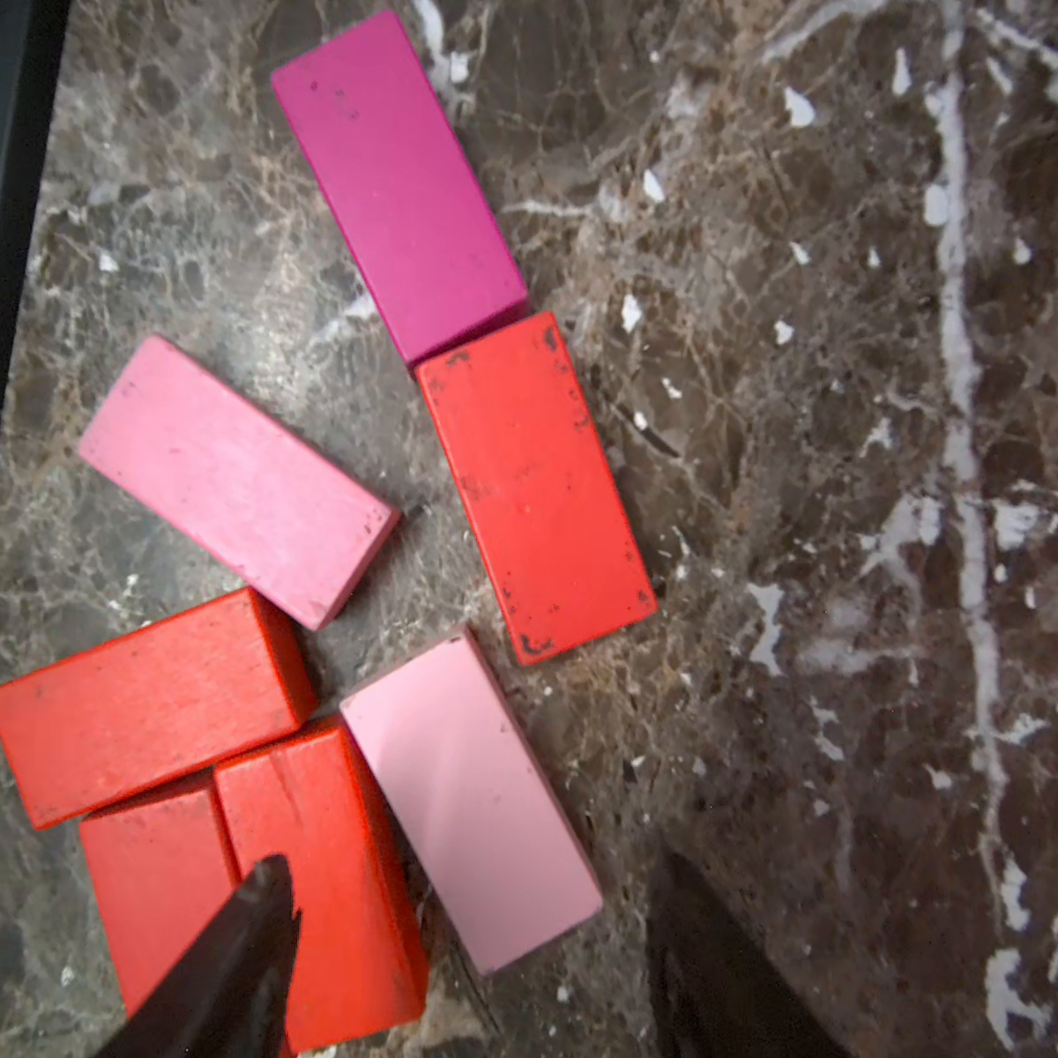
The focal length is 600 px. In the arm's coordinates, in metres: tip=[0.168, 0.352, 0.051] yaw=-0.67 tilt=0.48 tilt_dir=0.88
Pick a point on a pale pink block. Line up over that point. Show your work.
Pale pink block: at (469, 807)
Going straight down, the gripper lands at: (468, 810)
Error right in the image ≈ -0.001 m
Error up in the image ≈ 0.001 m
Image right, in the arm's axes = (cos(yaw), sin(yaw)) = (cos(-0.67), sin(-0.67)) = (0.784, -0.621)
Image up, in the arm's axes = (-sin(yaw), cos(yaw)) = (0.621, 0.784)
Move = error right × image right + error up × image up = -0.001 × (0.784, -0.621) + 0.001 × (0.621, 0.784) = (0.000, 0.001) m
New position = tip + move = (0.168, 0.352) + (0.000, 0.001) = (0.168, 0.353) m
Length of the move = √(0.000² + 0.001²) = 0.001 m
Lined up to begin with (within 0.02 m)? 0.001 < 0.02, so yes
